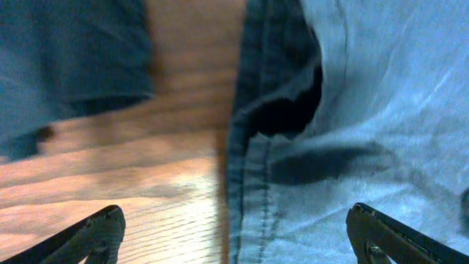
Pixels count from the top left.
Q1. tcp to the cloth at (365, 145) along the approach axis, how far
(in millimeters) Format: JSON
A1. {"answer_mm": 59}

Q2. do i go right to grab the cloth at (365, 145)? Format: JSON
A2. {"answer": true}

